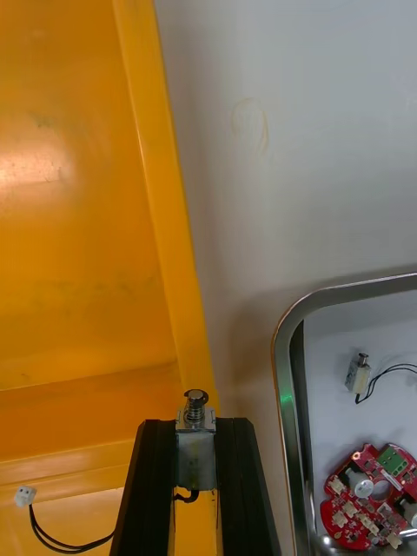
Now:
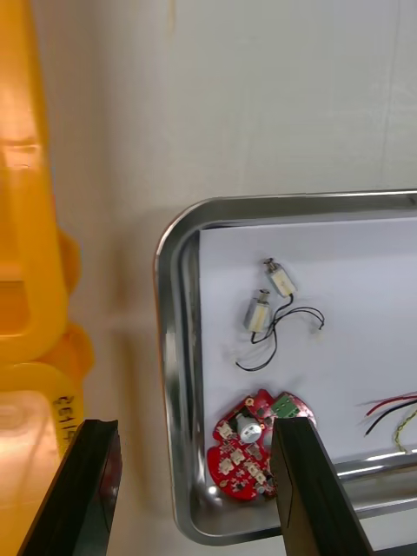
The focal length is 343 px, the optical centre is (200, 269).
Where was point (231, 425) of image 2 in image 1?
[342, 480]
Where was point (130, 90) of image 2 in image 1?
[234, 198]
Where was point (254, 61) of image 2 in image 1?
[341, 157]
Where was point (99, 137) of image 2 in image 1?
[210, 240]
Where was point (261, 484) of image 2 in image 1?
[375, 535]
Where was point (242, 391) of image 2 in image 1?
[347, 445]
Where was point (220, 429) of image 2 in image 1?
[331, 484]
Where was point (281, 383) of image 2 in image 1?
[383, 435]
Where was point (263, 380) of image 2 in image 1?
[366, 434]
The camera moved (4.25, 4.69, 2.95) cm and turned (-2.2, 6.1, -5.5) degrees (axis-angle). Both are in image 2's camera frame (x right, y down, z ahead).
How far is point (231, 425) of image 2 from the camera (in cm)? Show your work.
In image 1: (342, 480)
Lens distortion: small
Without the rotation = (342, 480) rotated by (2.2, -6.1, 5.5) degrees = (280, 466)
Disparity in x = 280 − 231 = 49 px
Pixels from centre = 280 − 200 = 80 px
Depth = (focal length × move right − pixels from centre × move ahead) / disparity = (343 × 4.25 − 80 × 2.95) / 49 = (1457.75 − 236) / 49 = 1221.75 / 49 = 24.9 cm
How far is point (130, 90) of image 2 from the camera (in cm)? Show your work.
In image 1: (234, 198)
Lens distortion: small
Without the rotation = (234, 198) rotated by (2.2, -6.1, 5.5) degrees = (205, 186)
Disparity in y = 186 − 90 = 96 px
Pixels from centre = 186 − 269 = -83 px
Depth = (focal length × move down − pixels from centre × move ahead) / disparity = (343 × 4.69 − (-83) × 2.95) / 96 = (1608.67 − (-244.85)) / 96 = 1853.52 / 96 = 19.3 cm
